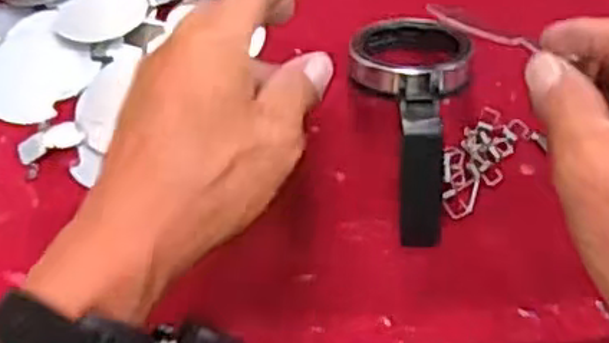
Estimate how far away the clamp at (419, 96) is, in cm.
45.1
